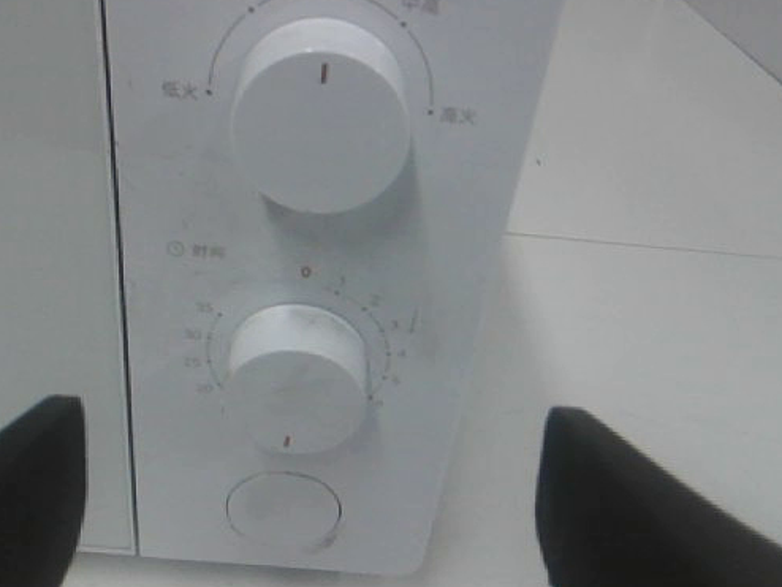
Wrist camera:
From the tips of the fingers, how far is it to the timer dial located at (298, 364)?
71 millimetres
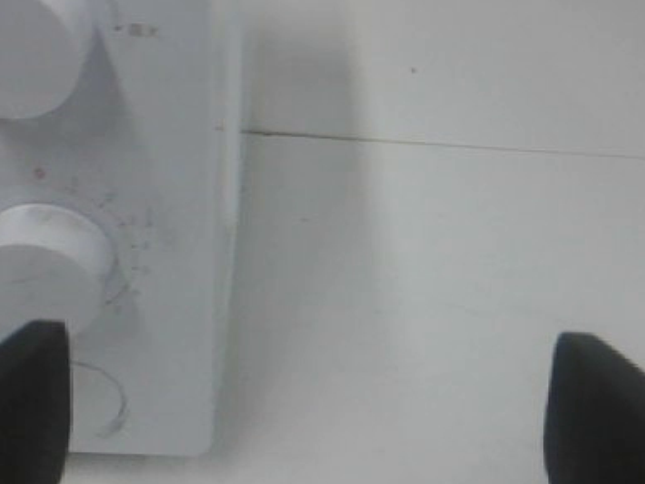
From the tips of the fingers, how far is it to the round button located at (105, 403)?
176 millimetres
